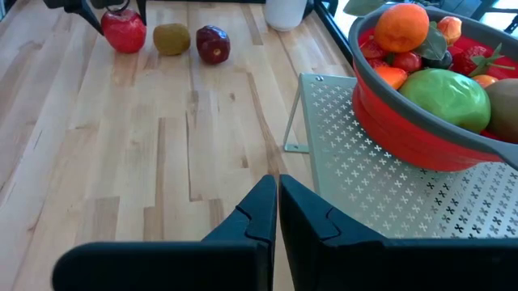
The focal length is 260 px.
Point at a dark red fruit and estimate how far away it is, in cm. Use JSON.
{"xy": [407, 61], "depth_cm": 24.1}
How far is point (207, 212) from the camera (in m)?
0.339
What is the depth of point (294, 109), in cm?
35.4
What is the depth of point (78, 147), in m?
0.376
